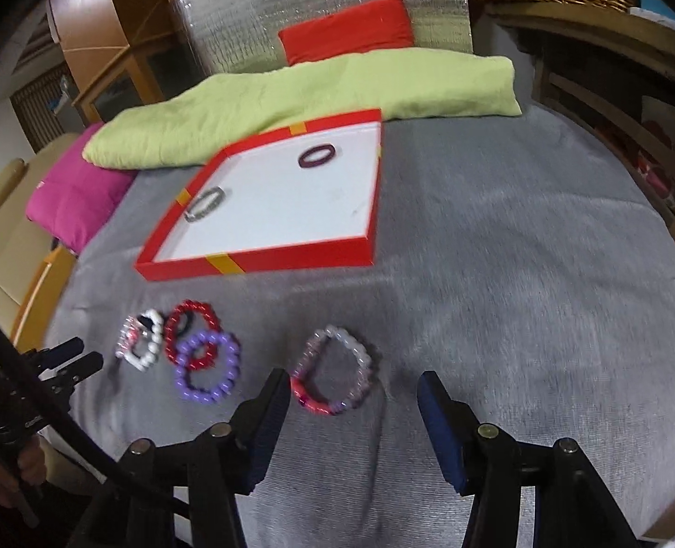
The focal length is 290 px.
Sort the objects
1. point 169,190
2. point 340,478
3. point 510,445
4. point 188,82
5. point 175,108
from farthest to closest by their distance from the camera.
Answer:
point 188,82 > point 175,108 > point 169,190 > point 340,478 > point 510,445

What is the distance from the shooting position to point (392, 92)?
366 millimetres

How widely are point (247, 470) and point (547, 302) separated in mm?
201

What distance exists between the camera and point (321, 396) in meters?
0.163

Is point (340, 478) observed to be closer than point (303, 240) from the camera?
Yes

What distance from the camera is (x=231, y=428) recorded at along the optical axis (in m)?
0.074

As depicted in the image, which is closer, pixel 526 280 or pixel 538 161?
pixel 526 280

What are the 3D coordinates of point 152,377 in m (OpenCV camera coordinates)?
(-0.166, 0.087, 0.204)

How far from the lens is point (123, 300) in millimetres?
290

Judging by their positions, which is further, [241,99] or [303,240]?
[241,99]

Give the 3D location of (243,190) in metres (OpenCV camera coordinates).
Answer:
(-0.121, -0.109, 0.345)

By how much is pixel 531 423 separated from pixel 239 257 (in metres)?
0.239

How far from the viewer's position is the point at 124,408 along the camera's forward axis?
0.637ft

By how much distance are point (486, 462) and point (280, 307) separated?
177 millimetres

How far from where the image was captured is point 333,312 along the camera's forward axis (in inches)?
7.78

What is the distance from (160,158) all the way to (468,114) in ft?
1.840

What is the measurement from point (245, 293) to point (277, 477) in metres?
0.146

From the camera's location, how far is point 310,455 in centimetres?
14.3

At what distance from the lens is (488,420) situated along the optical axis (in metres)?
0.128

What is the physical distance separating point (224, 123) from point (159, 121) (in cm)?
18.0

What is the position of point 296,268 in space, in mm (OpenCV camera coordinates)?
(-33, -4, 230)

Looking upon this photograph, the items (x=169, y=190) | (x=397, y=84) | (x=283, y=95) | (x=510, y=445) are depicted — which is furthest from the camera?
(x=169, y=190)

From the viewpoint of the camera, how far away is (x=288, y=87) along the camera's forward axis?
1.388ft
